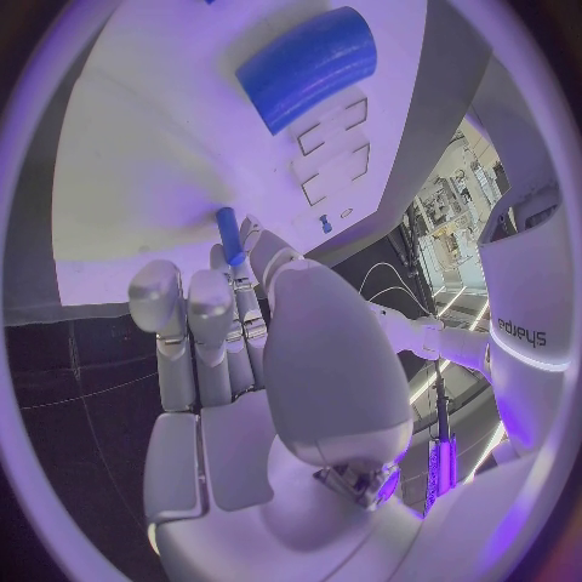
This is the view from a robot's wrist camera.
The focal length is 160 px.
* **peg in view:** yep
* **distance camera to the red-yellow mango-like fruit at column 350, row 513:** not in view
